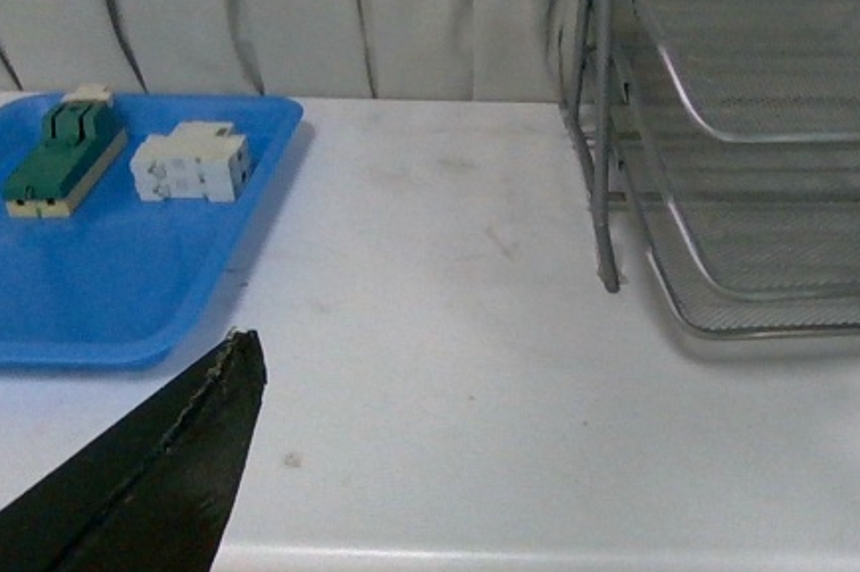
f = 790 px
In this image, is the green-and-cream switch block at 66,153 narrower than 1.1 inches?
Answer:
No.
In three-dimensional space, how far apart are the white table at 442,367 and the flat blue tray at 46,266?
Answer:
11.3 inches.
